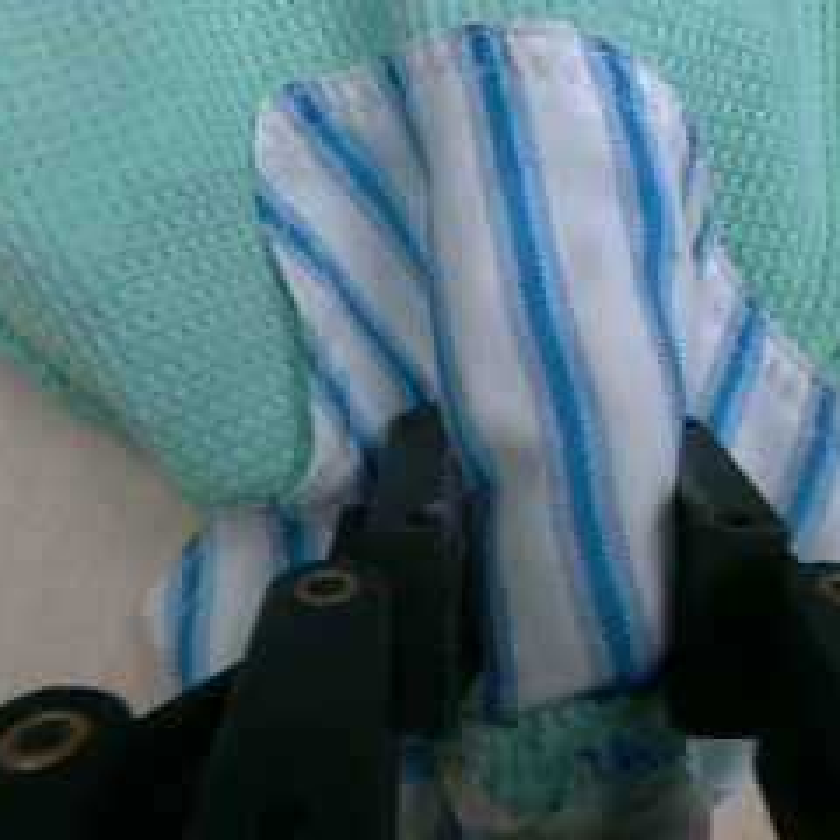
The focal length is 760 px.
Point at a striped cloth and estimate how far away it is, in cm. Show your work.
Position in the image: (519, 292)
Endpoints: (293, 85), (590, 687)
Size in the image = sqrt((590 - 293)**2 + (687 - 85)**2) = 671 px
Real size ~ 7.8 cm
Distance from the camera = focal length * real size / size in the image = 760 * 7.8 / 671 = 8.8 cm
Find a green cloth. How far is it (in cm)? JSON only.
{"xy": [57, 113], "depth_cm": 8.6}
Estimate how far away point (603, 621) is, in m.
0.08
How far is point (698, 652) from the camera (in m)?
0.08
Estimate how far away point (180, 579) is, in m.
0.09
